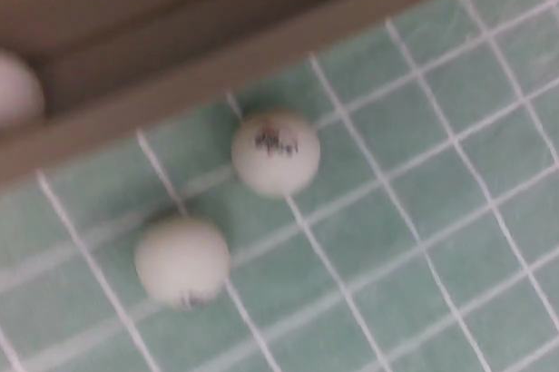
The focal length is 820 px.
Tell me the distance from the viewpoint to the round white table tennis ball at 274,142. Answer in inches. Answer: 14.0in
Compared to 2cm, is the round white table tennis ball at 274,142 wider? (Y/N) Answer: Y
